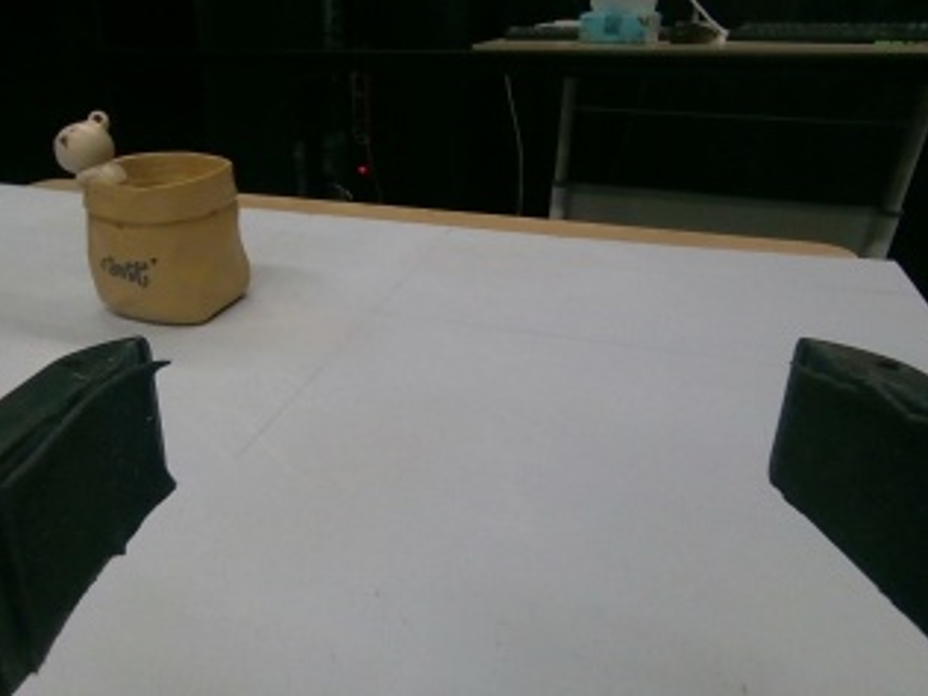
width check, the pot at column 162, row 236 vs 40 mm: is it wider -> yes
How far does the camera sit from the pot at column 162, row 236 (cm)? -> Around 31.7 cm.
